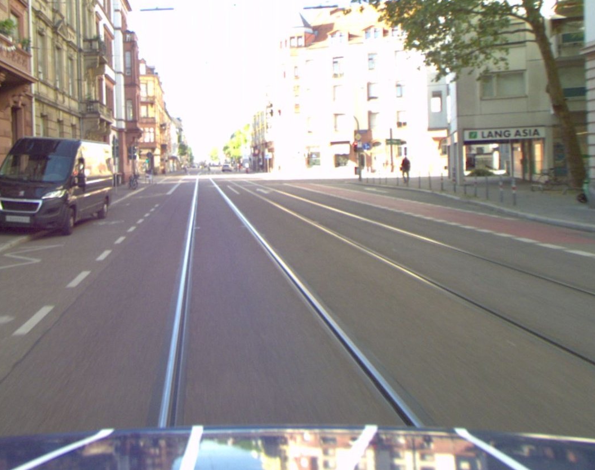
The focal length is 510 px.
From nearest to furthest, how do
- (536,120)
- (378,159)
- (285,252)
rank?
1. (285,252)
2. (536,120)
3. (378,159)

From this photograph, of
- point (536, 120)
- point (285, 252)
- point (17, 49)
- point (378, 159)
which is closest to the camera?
point (285, 252)

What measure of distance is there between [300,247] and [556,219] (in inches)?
315

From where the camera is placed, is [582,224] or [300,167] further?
[300,167]

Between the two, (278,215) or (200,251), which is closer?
(200,251)

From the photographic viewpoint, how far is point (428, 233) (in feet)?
40.6

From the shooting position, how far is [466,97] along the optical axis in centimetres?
3037

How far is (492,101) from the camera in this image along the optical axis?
99.0 ft

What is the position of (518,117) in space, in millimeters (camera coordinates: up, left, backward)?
(6570, -11395, -30083)

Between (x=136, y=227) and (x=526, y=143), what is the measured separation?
30.3 metres

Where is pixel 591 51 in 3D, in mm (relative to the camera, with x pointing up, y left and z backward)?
(5069, -7656, -15191)

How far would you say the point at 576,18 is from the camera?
29.2 m

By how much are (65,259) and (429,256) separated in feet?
21.6

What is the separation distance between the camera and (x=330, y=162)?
64563 millimetres

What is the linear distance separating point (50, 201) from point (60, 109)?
14025 mm

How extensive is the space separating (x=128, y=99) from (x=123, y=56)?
3.82 metres

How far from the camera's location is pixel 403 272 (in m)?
7.96

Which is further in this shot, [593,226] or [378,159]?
[378,159]

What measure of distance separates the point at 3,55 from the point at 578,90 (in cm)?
2663

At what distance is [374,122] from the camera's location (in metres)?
63.0

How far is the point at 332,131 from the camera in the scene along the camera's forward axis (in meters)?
63.1

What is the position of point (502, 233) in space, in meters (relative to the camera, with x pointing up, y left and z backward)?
(0.13, -4.31, -12.62)

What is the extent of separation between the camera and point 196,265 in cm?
847
